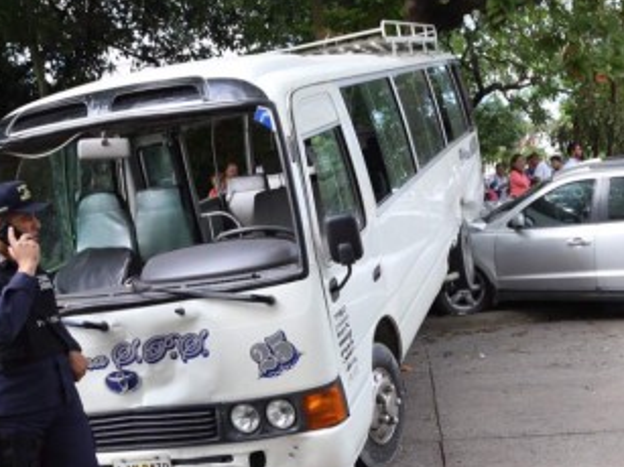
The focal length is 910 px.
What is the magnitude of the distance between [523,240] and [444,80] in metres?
1.93

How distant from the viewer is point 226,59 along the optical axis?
5.23 m

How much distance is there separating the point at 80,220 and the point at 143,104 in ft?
2.47

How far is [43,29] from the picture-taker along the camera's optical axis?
1170 centimetres

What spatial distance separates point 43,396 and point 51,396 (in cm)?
4

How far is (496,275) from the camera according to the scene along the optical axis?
9.68 metres

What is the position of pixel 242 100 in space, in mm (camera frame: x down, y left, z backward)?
(-649, 334, -4513)

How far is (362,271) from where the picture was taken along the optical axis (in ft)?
16.5

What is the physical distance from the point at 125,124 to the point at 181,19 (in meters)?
11.5

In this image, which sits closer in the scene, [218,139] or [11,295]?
[11,295]

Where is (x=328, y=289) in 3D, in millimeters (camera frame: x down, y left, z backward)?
(272, -80, -4399)

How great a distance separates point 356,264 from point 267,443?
1.13 m

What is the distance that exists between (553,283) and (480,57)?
49.2 ft

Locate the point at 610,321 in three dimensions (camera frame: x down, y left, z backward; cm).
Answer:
(91, -310, -918)

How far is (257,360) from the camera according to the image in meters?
4.23

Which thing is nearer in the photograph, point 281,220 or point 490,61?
point 281,220

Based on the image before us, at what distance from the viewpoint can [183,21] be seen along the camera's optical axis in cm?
1588

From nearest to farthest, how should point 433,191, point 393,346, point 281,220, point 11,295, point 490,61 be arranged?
point 11,295 → point 281,220 → point 393,346 → point 433,191 → point 490,61

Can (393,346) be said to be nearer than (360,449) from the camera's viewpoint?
No

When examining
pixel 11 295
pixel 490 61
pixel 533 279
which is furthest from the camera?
pixel 490 61

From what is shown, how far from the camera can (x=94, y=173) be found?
4.99 metres

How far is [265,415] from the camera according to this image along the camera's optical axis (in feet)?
14.1

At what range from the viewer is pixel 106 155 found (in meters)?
4.94
